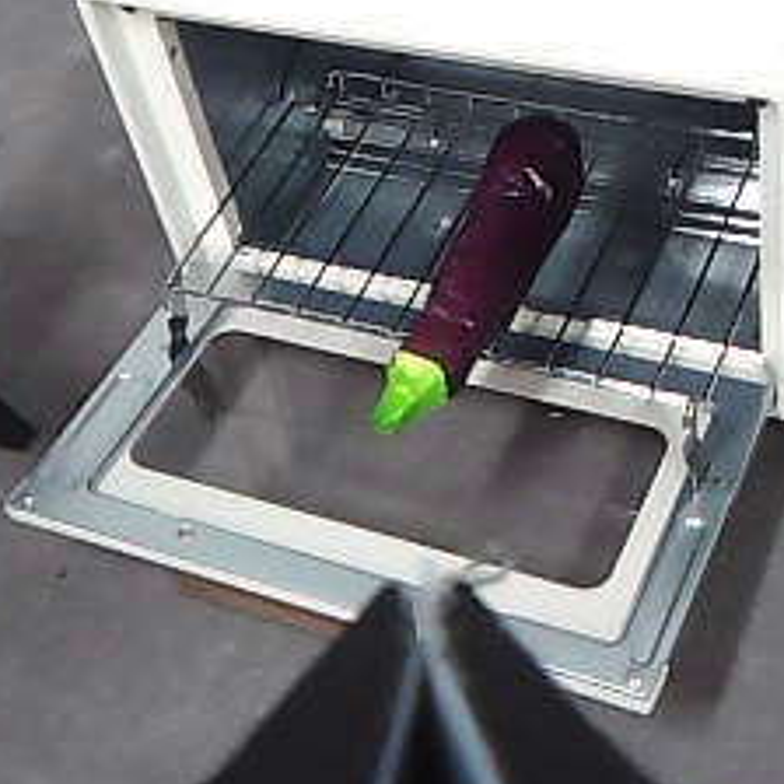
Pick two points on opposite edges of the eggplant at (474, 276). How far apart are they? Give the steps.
Real size ≈ 3.8 cm
Edges: (441, 261), (523, 300)
Size in the image = √((523 - 441)² + (300 - 261)²) = 91 px
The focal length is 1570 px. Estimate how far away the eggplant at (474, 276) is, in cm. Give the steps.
Depth = focal length · real size / size in the image = 1570 · 3.8 / 91 = 65.6 cm
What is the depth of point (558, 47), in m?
0.58
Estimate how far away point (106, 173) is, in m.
0.89
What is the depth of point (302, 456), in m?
0.73
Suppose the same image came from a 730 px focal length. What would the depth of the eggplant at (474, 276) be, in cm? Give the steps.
Depth = focal length · real size / size in the image = 730 · 3.8 / 91 = 30.5 cm
